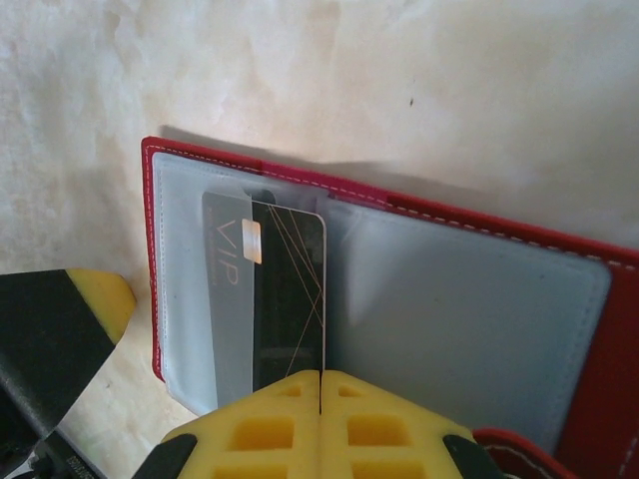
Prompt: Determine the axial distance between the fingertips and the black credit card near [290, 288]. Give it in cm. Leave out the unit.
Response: 2.1

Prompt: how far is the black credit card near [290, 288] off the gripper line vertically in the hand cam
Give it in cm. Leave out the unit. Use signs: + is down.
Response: -1.6

